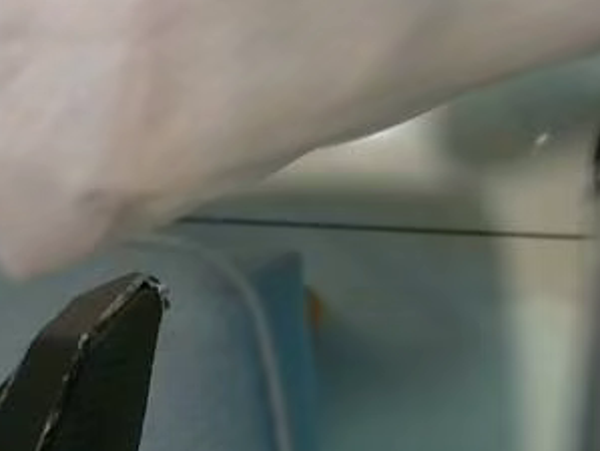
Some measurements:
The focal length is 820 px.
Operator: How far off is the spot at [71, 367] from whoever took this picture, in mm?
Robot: 83 mm.
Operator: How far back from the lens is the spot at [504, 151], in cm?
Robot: 66 cm.
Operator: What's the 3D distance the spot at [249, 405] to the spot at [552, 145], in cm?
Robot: 38 cm.
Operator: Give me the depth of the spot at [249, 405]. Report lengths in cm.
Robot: 38 cm.
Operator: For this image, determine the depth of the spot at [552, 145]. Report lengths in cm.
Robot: 65 cm.
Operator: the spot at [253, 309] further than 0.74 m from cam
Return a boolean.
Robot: False
